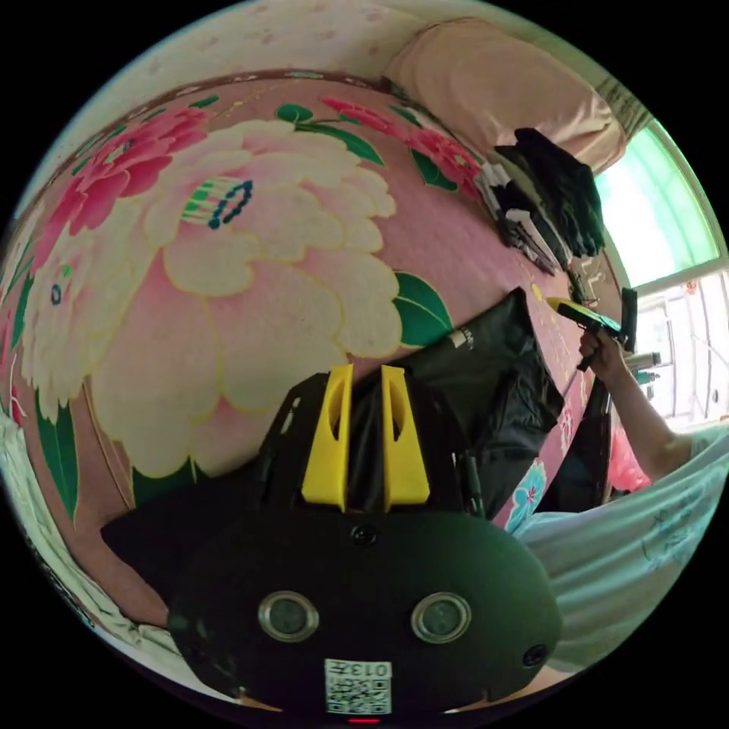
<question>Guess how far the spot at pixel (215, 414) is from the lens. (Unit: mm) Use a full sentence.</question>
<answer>Relative to the camera, the spot at pixel (215, 414) sits at a depth of 185mm.</answer>
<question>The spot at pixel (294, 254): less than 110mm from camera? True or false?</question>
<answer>false</answer>
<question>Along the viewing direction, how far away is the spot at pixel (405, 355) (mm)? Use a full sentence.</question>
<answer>The spot at pixel (405, 355) has a depth from the camera of 275mm.</answer>
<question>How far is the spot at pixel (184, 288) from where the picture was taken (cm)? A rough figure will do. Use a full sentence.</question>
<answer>From where the picture was taken, the spot at pixel (184, 288) is about 19cm away.</answer>
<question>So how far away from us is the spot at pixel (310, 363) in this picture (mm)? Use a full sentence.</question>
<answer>The z-distance from the camera to the spot at pixel (310, 363) is 230mm.</answer>
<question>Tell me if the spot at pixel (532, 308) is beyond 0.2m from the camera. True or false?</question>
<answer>true</answer>
